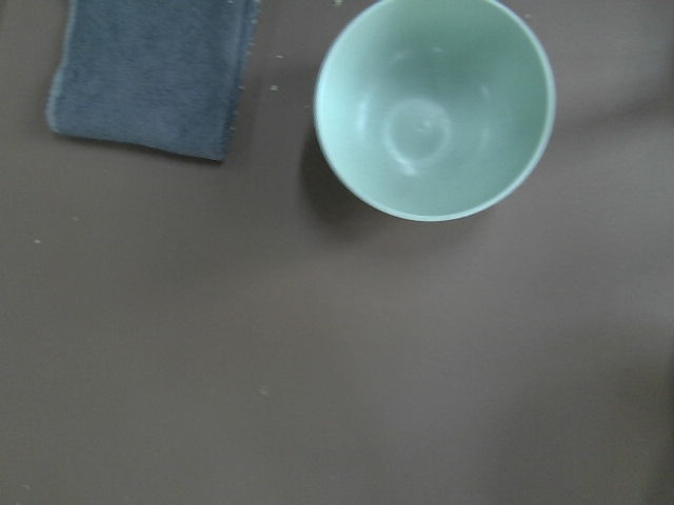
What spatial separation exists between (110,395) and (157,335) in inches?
2.14

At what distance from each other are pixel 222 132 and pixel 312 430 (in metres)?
0.213

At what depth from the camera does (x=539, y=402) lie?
0.330m

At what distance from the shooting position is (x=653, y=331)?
326 mm

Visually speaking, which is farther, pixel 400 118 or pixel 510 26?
pixel 400 118

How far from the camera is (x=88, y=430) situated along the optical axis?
1.123 feet

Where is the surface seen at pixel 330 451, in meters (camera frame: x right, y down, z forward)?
(-0.006, 0.139, 0.336)

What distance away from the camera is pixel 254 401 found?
0.338 metres

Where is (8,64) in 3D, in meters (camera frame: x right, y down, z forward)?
(-0.234, -0.133, 0.345)

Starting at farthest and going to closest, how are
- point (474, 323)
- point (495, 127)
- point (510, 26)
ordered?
point (474, 323)
point (495, 127)
point (510, 26)

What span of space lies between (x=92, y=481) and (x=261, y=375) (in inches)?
5.63

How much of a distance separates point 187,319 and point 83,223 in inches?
3.95

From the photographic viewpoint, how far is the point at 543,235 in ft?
1.080

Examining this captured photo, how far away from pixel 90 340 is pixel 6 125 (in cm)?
16.4

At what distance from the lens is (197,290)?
33.9 cm

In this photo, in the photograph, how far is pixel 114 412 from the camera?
34.2cm

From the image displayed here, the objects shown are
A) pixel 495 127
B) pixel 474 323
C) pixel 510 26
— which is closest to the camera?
pixel 510 26

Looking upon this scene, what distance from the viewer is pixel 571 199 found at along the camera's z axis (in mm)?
328

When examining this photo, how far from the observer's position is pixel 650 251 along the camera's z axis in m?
0.326

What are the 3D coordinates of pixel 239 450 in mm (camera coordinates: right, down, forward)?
(-69, 139, 338)

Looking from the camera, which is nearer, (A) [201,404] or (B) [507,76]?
(B) [507,76]

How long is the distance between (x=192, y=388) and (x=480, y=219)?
9.10 inches

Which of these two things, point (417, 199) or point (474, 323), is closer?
point (417, 199)
